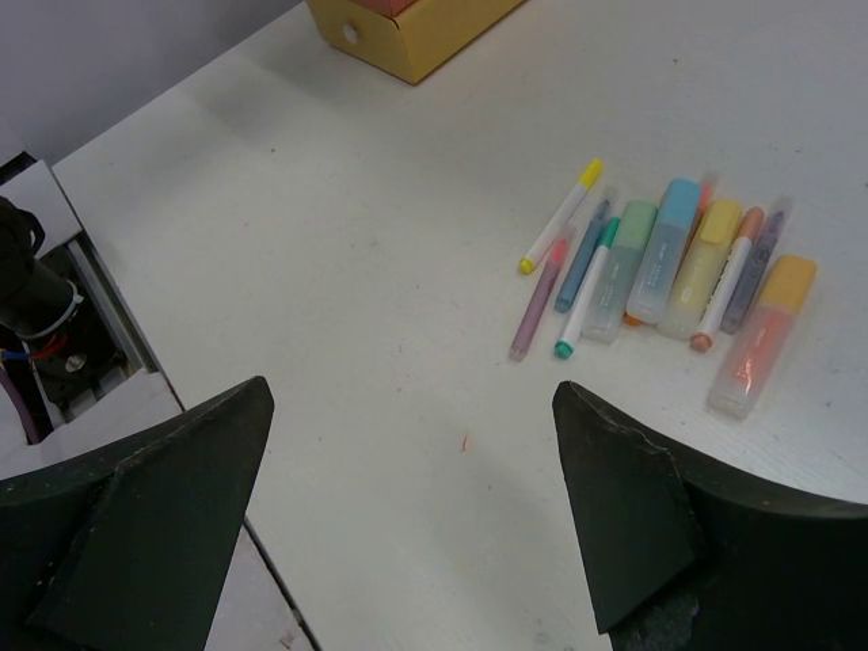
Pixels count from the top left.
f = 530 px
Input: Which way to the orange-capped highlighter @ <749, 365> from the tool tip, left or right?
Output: right
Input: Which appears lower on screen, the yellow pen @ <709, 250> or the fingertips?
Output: The fingertips
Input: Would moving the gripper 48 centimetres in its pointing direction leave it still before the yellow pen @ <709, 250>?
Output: Nope
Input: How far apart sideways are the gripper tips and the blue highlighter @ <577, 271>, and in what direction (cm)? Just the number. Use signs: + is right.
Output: 10.9
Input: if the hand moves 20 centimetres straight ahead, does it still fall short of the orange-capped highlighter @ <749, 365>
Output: Nope
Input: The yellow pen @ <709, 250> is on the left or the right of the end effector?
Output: right
